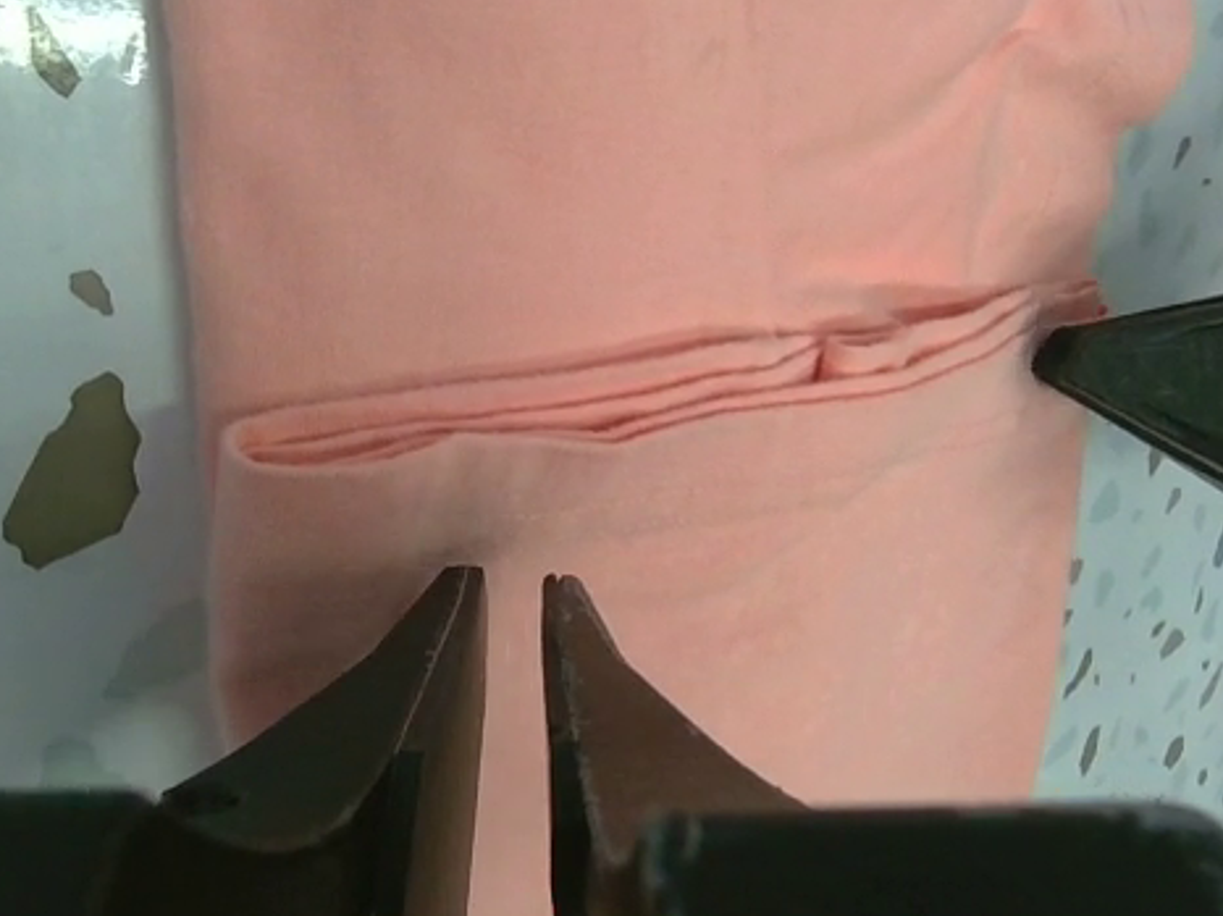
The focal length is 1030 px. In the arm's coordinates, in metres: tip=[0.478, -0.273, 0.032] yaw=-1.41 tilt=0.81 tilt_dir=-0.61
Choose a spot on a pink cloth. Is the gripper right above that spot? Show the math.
Pink cloth: pixel (683, 98)
Where the gripper would land: (472, 561)
Error right in the picture ≈ 0.041 m
Error up in the picture ≈ 0.068 m
Picture right, in the arm's axes = (cos(yaw), sin(yaw)) = (cos(-1.41), sin(-1.41)) = (0.160, -0.987)
Picture up, in the arm's axes = (-sin(yaw), cos(yaw)) = (0.987, 0.160)
Move = error right * picture right + error up * picture up = 0.041 * (0.160, -0.987) + 0.068 * (0.987, 0.160) = (0.074, -0.030) m
Goal = tip + move = (0.478, -0.273) + (0.074, -0.030) = (0.552, -0.303) m
Distance to move = sqrt(0.074^2 + (-0.030)^2) = 0.080 m
Lined up (within 0.02 m)? 0.080 >= 0.02, so no
